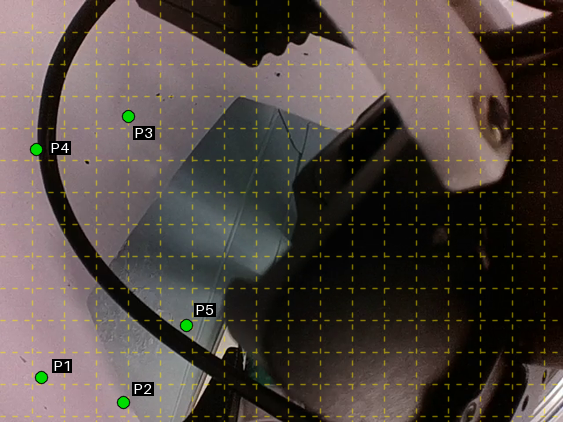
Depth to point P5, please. 14.4 centimetres.
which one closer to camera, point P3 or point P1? Closer: point P3
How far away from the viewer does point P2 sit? It's 16.0 centimetres away.
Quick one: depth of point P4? I'd estimate 12.6 centimetres.
